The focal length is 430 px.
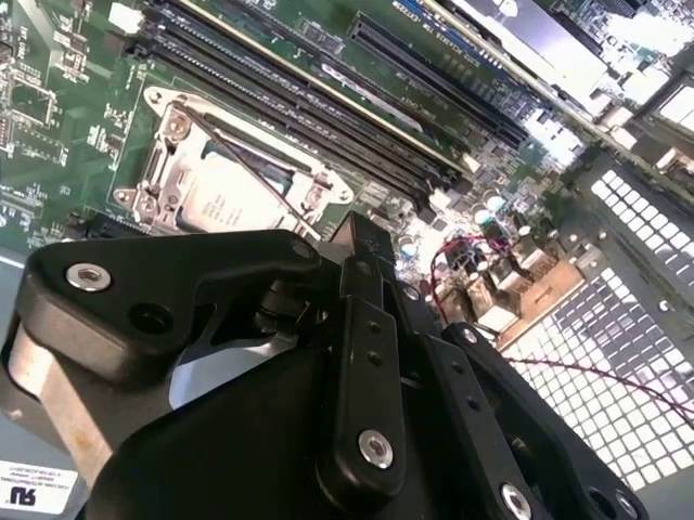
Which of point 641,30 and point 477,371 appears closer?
point 477,371

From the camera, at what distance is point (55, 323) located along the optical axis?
0.06 meters

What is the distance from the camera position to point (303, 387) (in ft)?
0.25

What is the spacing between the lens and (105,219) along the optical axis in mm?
217

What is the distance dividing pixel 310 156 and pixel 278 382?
143 millimetres

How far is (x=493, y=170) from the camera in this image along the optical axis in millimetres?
209

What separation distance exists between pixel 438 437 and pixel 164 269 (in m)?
0.06

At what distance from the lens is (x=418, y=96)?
7.32 inches

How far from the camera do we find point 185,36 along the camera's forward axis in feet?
0.54

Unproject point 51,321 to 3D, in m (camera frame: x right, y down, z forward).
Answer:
(-0.044, 0.009, 0.064)

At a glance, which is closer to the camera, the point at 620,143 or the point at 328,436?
the point at 328,436

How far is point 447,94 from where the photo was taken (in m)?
0.18

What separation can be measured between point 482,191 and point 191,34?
0.485 ft

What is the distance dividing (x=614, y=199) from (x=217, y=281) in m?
0.18

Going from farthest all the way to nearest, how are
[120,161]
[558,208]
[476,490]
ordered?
[558,208] > [120,161] > [476,490]

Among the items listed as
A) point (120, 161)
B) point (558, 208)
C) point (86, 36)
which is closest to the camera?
point (86, 36)

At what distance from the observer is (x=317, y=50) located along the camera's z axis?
0.564ft

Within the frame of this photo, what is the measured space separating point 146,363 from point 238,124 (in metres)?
0.15

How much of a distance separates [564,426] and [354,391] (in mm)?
54

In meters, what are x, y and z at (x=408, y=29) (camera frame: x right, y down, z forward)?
(0.025, -0.091, 0.169)

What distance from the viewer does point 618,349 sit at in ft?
0.60

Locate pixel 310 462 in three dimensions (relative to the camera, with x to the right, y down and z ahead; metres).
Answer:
(-0.005, 0.031, 0.065)

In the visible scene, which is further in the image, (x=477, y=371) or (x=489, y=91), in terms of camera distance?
(x=489, y=91)
